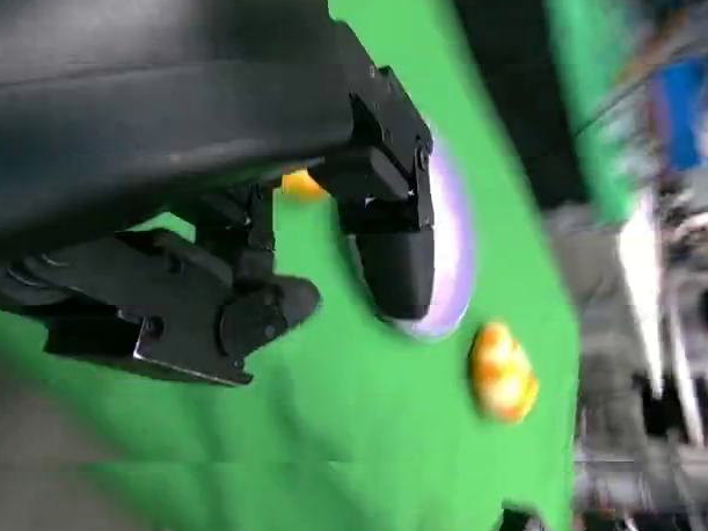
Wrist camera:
Estimate how far from the lens the plate at <454, 249> is. Use cm. Tell me briefly.
Maybe 46.8cm.
For this image, determine the depth of the point at <685, 391>. Use cm. Tell me briefly.
Its depth is about 225.9cm.
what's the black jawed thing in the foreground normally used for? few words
gripping and picking up objects
The point at <467, 270> is how far from the camera (cm)? Tell me briefly.
It's about 46.0cm away.
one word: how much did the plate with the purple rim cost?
unknown
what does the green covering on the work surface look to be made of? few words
fabric, seemingly
